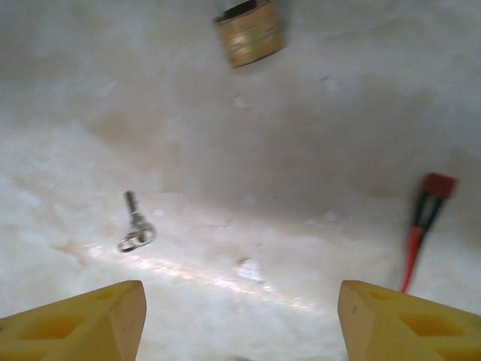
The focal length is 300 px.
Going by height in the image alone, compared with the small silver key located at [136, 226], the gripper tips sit lower.
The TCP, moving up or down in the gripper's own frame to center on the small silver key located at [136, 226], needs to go 0.03 meters down.
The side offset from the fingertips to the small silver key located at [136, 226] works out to 0.06 meters left.
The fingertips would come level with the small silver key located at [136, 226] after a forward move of 0.08 meters.
